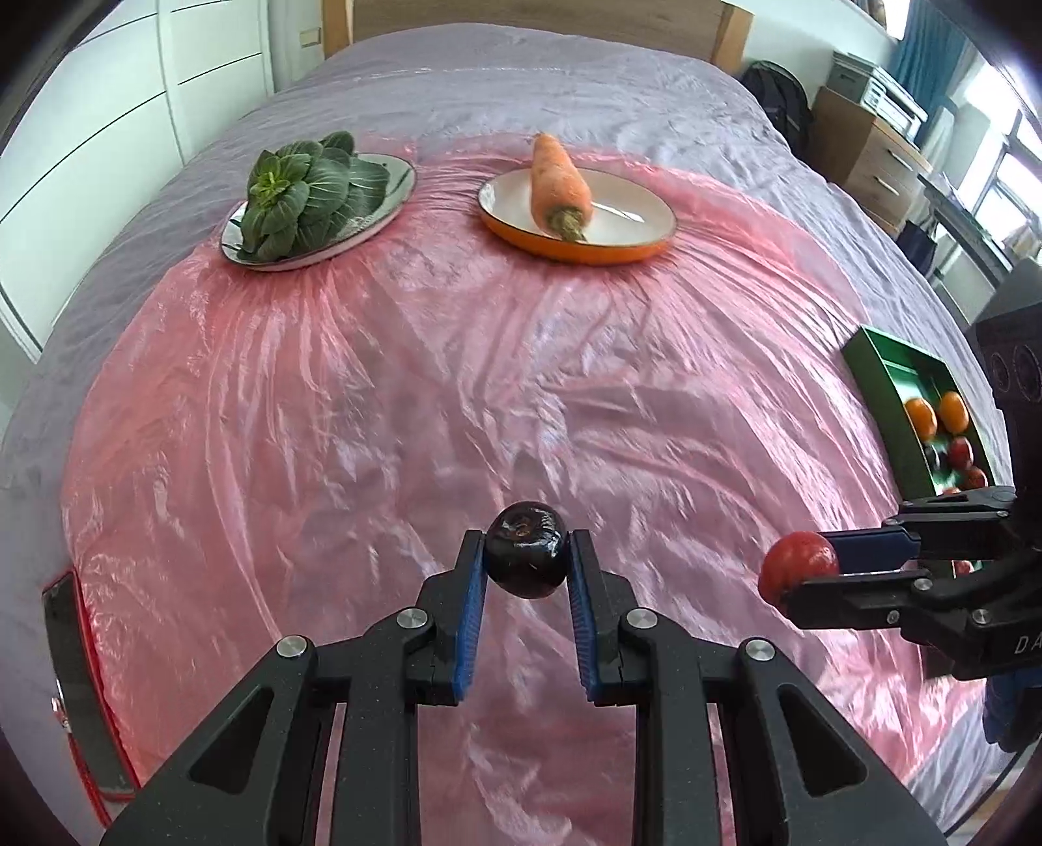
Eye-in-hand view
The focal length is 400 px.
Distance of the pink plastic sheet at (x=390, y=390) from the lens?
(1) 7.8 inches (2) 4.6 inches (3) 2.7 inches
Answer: (1)
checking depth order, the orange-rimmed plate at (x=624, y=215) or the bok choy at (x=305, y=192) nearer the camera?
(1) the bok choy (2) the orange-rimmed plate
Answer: (1)
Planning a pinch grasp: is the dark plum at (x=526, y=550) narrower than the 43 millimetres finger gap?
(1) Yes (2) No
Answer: (1)
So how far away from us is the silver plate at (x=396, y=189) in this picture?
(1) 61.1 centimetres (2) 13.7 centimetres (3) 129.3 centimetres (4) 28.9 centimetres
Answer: (4)
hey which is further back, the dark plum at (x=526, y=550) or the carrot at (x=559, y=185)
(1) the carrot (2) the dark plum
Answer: (1)
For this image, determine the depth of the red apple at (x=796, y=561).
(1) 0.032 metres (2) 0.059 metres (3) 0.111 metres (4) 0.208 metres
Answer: (3)
